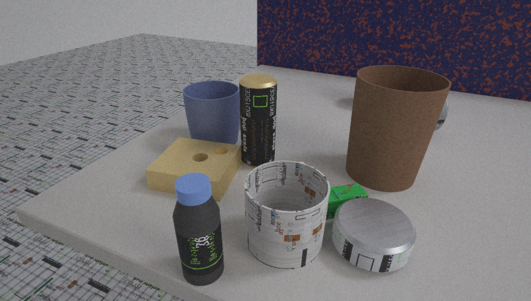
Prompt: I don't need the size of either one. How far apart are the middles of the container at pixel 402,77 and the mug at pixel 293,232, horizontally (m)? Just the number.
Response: 0.21

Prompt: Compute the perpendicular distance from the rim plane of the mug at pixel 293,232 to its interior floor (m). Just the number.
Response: 0.07

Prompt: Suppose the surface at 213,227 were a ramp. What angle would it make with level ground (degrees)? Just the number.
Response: 90

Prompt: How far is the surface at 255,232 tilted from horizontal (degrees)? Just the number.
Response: 90

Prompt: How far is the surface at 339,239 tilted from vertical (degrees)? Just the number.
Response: 0

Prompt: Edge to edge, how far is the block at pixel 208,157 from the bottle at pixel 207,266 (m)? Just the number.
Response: 0.08

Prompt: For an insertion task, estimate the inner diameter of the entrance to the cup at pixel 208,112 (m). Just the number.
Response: 0.09

